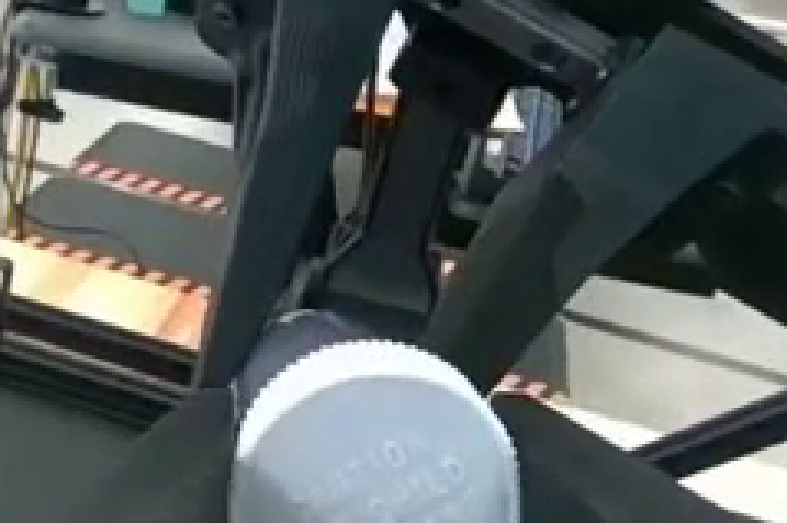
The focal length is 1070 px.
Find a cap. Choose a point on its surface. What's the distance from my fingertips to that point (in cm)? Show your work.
Where the fingertips would meet: at (365, 441), depth ≈ 11.0 cm
Cap: at (377, 475), depth ≈ 8.9 cm
Forward = object depth − fingertip depth = 8.9 − 11.0 = -2.1 cm
Right of the fingertips ≈ -0.1 cm
Down from the fingertips ≈ -0.1 cm
Distance = √(forward² + right² + down²) = √((-2.1)² + (-0.1)² + (-0.1)²) = 2.1 cm
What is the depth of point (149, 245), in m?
2.651
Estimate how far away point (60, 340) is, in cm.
74.4
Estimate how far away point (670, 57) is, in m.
0.150
